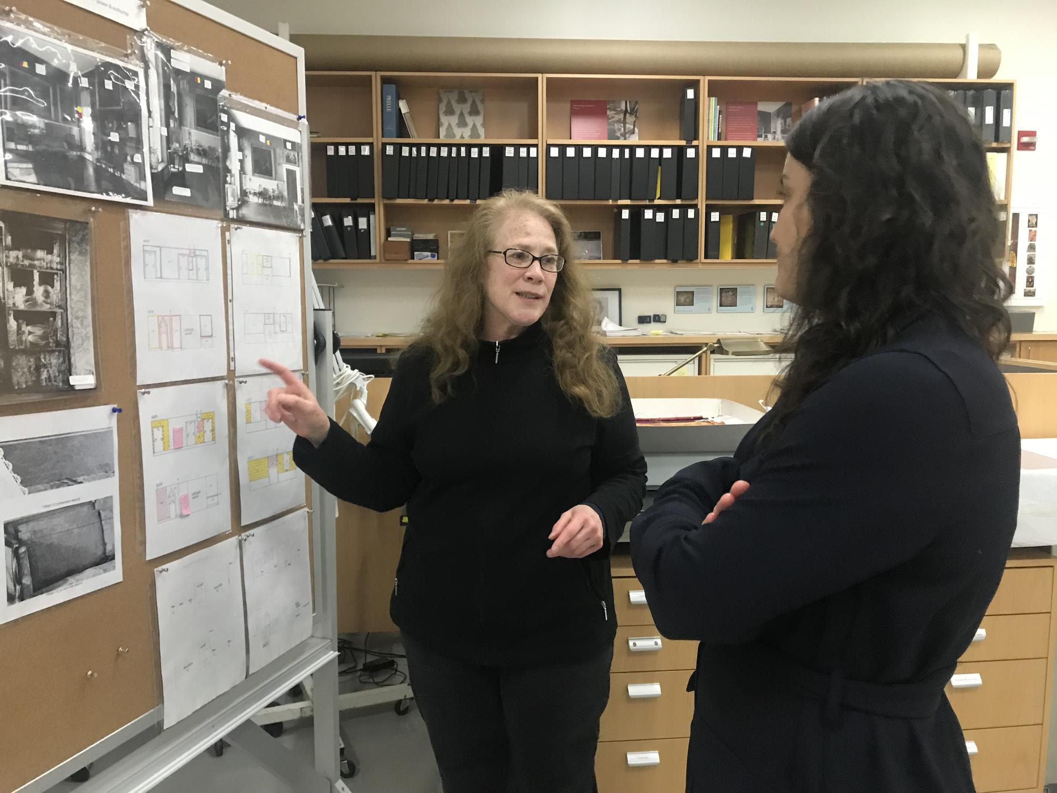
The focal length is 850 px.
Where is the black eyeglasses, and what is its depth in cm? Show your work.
Pixel: (528, 259)
Edge pixels: (488, 251), (564, 264)
Apparent size = sqrt((564 - 488)^2 + (264 - 251)^2) = 77 px
True size ≈ 14.8 cm
Distance from the camera = focal length * true size / apparent size = 850 * 14.8 / 77 = 163.4 cm
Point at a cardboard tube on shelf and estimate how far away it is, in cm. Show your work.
Pixel: (647, 55)
Edge pixels: (293, 39), (995, 60)
Apparent size = sqrt((995 - 293)^2 + (60 - 39)^2) = 702 px
True size ≈ 342.7 cm
Distance from the camera = focal length * true size / apparent size = 850 * 342.7 / 702 = 415.0 cm
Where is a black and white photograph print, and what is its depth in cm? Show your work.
Pixel: (185, 126)
Edge pixels: (176, 47), (193, 204)
Apparent size = sqrt((193 - 176)^2 + (204 - 47)^2) = 158 px
True size ≈ 25.8 cm
Distance from the camera = focal length * true size / apparent size = 850 * 25.8 / 158 = 138.8 cm
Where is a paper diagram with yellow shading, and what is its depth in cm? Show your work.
Pixel: (184, 463)
Edge pixels: (179, 547), (188, 383)
Apparent size = sqrt((188 - 179)^2 + (547 - 383)^2) = 164 px
True size ≈ 27.5 cm
Distance from the camera = focal length * true size / apparent size = 850 * 27.5 / 164 = 142.5 cm
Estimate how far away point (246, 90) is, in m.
1.53
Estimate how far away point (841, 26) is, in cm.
456.0
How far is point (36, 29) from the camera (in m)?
1.19
